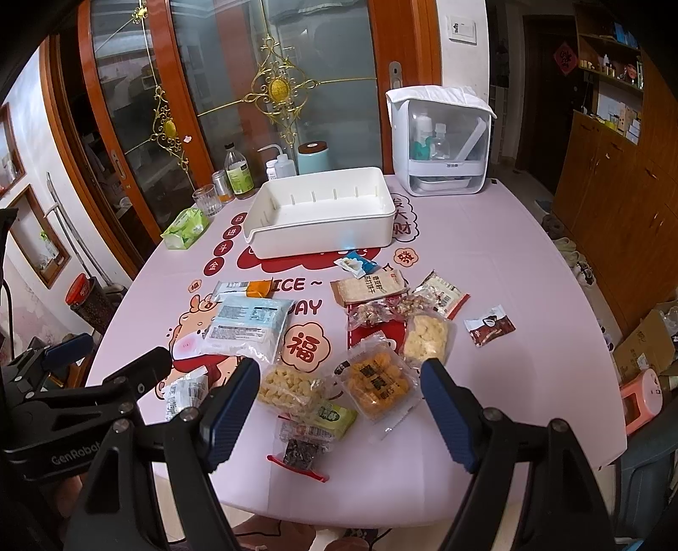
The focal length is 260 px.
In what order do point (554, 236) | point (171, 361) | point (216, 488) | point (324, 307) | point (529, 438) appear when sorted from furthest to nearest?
1. point (554, 236)
2. point (324, 307)
3. point (216, 488)
4. point (171, 361)
5. point (529, 438)

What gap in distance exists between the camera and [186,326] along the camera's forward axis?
447 mm

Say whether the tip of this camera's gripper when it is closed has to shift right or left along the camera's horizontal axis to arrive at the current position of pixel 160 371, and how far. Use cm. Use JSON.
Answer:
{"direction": "left", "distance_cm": 10.0}

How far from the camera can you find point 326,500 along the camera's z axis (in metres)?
0.240

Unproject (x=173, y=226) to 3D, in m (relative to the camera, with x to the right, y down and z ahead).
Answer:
(-0.476, -0.186, 0.617)

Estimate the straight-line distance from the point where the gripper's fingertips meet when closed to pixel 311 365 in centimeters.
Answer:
25.6

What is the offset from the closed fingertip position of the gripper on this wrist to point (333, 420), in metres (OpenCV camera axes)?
(-0.009, 0.125, 0.167)

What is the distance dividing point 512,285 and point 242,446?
532 millimetres

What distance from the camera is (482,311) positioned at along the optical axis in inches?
15.49

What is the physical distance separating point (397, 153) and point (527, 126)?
9.048 feet

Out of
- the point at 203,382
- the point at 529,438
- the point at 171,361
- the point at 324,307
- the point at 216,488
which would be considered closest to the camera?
the point at 529,438

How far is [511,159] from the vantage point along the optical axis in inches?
93.82

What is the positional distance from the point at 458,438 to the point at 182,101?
1.000 m

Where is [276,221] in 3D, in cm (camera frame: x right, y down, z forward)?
(-16.4, -18.2, 64.0)

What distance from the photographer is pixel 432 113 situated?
19.40 inches

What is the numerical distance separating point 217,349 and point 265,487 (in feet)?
0.740

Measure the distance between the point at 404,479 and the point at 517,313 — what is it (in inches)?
12.90

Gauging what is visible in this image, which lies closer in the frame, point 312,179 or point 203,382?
point 203,382

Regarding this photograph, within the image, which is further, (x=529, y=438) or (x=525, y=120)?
(x=525, y=120)

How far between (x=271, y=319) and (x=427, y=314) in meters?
0.241

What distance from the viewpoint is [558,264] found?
1.421ft

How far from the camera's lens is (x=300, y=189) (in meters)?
0.652

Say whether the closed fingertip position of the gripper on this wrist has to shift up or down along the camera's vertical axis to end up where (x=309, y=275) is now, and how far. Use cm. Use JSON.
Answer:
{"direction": "up", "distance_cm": 6.8}

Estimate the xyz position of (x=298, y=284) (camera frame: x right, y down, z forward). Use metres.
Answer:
(-0.077, -0.014, 0.484)

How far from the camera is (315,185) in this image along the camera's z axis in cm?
64.6

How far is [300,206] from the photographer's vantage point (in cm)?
67.5

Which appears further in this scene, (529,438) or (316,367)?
(316,367)
